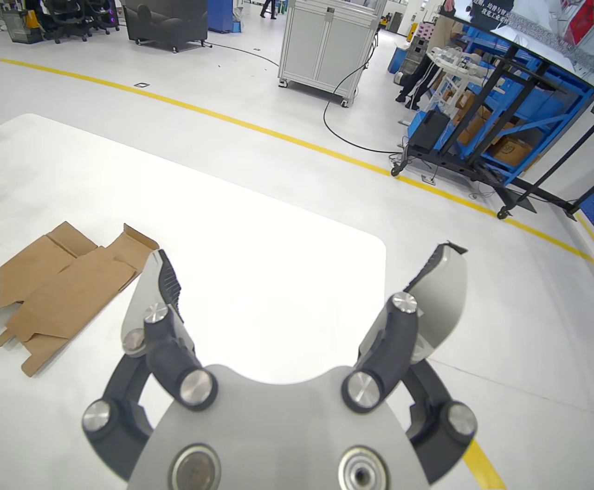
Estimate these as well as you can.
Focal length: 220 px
The distance from the surface at column 69, row 415 to the surface at column 117, row 57 is 4.0 meters.
Relative to the camera, the surface at column 151, row 176 sits at a depth of 0.5 meters.
The range from the camera to the surface at column 79, row 234 is 0.3 meters.
The Euclidean distance from the surface at column 151, row 176 to the surface at column 184, row 68 measures 3.1 meters.
The segment joining the surface at column 403, row 9 and the surface at column 179, row 49 has a length of 5.8 meters.
Depth-wise, of the surface at column 403, row 9 and the surface at column 184, row 68, the nearer is the surface at column 184, row 68.
